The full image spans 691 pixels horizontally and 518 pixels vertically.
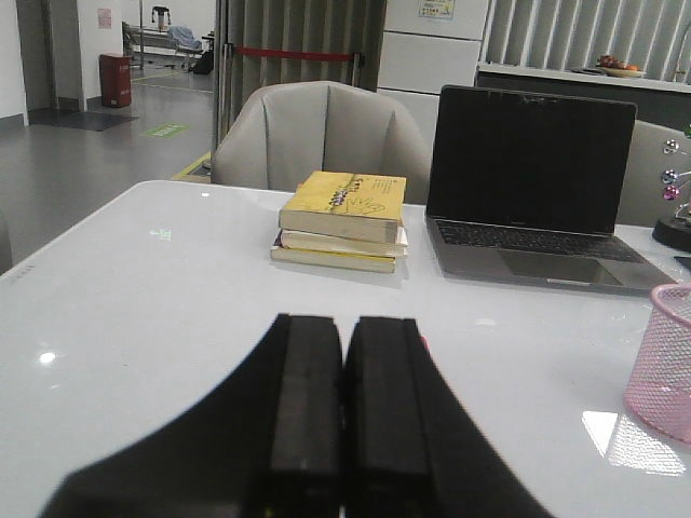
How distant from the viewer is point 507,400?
0.433m

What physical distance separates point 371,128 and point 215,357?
0.823m

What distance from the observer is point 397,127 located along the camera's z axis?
116.8 cm

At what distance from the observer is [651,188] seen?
1.105m

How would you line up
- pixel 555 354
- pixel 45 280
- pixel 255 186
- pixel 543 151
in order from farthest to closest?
pixel 255 186 > pixel 543 151 > pixel 45 280 > pixel 555 354

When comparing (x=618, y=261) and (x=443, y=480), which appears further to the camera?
(x=618, y=261)

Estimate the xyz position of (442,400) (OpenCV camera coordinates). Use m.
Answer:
(0.015, 0.027, 0.085)

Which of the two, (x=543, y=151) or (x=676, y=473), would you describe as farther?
(x=543, y=151)

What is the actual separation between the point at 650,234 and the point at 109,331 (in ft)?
2.792

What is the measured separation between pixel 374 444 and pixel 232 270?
557 millimetres

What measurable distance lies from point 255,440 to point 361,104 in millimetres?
1167

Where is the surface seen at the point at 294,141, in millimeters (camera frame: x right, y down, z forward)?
(-116, -207, 1179)

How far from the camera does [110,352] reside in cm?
44.3

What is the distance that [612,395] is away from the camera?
1.493ft

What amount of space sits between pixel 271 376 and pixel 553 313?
55.7 centimetres

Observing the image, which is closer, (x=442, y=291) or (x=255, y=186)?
(x=442, y=291)

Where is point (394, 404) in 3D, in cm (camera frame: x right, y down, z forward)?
(0.8, 2.6, 8.3)

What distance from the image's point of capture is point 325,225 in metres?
0.638

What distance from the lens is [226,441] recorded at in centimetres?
7.1

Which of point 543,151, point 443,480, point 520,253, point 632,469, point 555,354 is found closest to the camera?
point 443,480

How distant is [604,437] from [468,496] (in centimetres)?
40.3

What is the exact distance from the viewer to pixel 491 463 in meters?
0.071

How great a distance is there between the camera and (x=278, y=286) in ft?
1.917
